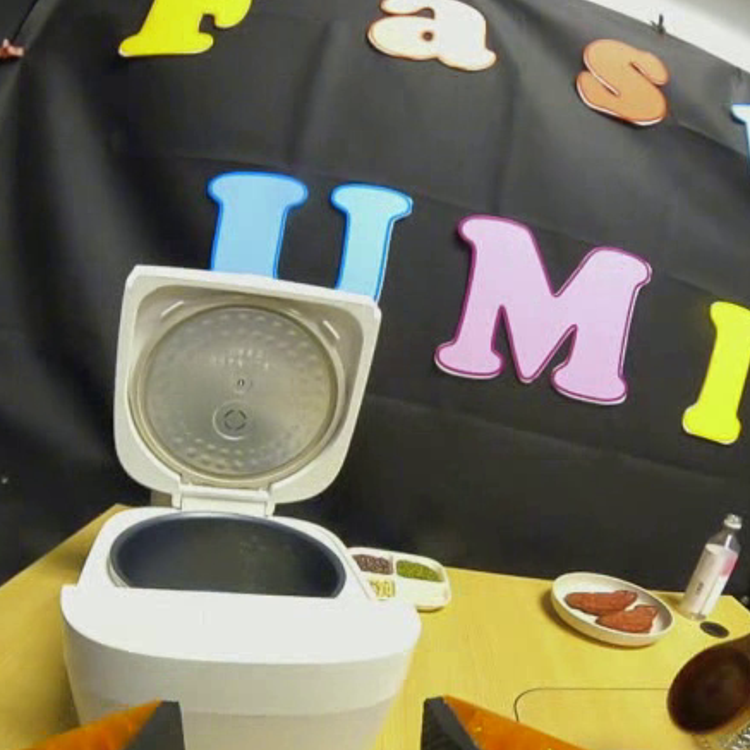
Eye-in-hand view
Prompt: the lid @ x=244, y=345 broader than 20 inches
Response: No.

